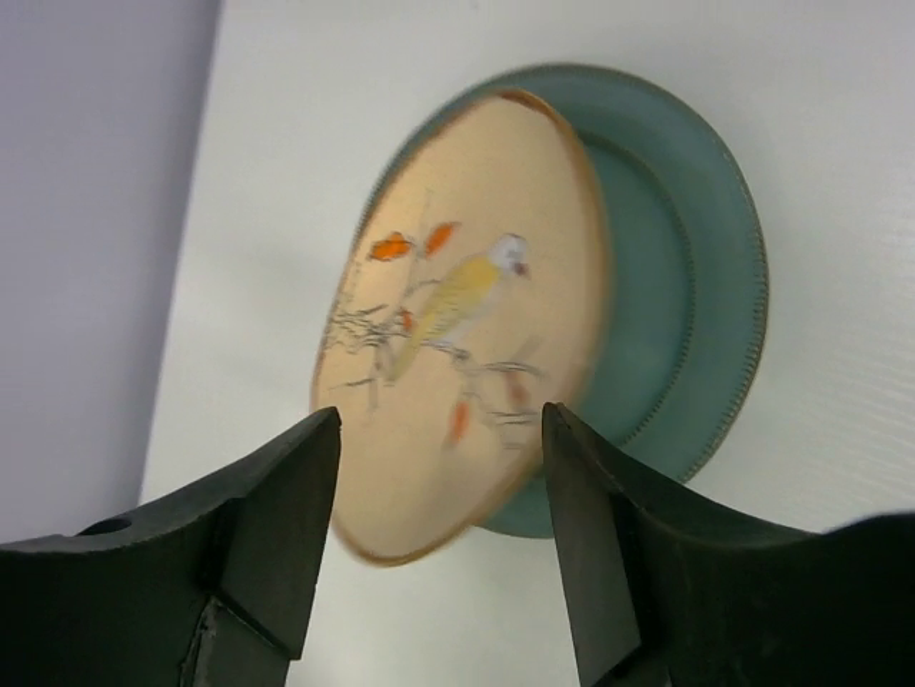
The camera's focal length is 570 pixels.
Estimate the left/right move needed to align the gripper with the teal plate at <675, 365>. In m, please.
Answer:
Right by 0.090 metres.
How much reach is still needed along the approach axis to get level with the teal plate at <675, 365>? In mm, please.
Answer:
55 millimetres.
